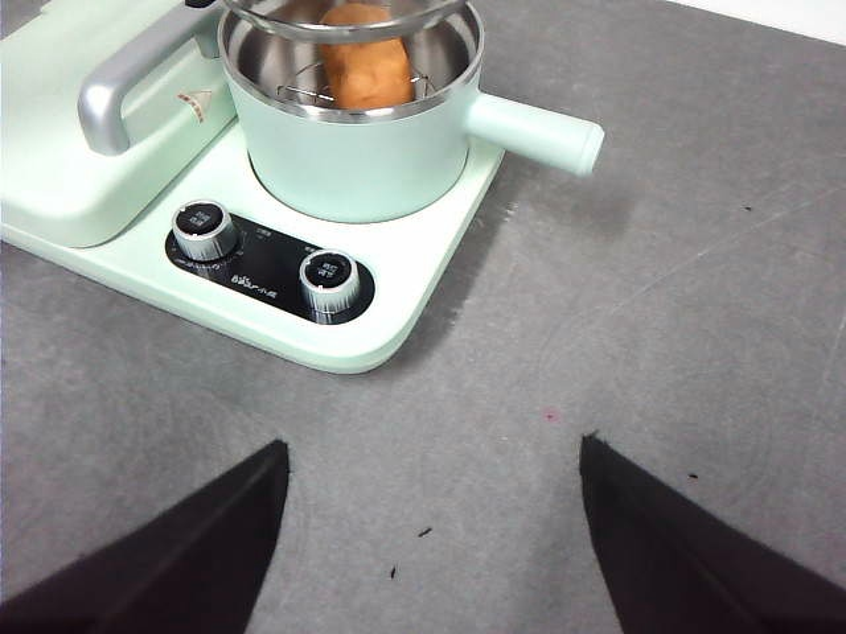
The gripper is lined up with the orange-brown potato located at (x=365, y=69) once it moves 4 cm left and 8 cm up.
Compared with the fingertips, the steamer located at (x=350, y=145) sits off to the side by 5 cm left.
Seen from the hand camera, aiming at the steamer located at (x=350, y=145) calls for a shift up.
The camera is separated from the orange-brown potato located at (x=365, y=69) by 35 cm.
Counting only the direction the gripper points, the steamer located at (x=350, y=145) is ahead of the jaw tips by 24 cm.
